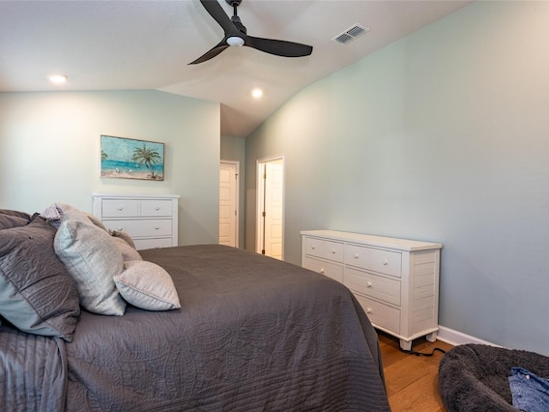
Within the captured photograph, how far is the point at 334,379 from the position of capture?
4.51 feet

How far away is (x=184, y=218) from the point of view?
4095 mm

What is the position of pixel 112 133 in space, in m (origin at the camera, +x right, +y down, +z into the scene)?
(-2.03, -0.90, 3.58)

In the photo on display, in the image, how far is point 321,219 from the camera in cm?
398

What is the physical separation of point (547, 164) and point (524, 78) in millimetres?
657

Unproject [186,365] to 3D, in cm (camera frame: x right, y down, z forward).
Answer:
(-32, 58, 105)

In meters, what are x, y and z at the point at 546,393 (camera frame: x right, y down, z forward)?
(1.49, 1.03, 1.62)

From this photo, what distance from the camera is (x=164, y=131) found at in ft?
12.9

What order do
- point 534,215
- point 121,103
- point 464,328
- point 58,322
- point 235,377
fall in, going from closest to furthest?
point 58,322
point 235,377
point 534,215
point 464,328
point 121,103

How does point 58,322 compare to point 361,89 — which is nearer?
point 58,322

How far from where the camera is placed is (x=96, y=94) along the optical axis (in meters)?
3.46

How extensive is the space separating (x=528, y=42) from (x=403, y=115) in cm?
101

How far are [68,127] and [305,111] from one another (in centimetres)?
303

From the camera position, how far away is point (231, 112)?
15.5 ft

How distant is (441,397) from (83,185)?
156 inches

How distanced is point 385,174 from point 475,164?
2.78 feet

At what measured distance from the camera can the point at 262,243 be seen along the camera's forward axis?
554 cm

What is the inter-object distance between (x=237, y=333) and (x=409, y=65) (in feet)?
9.67

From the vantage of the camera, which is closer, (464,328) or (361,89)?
(464,328)

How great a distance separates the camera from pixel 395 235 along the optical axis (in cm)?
297

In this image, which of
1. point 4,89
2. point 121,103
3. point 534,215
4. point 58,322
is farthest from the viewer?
point 121,103

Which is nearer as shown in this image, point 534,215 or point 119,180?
point 534,215

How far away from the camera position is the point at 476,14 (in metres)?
2.37
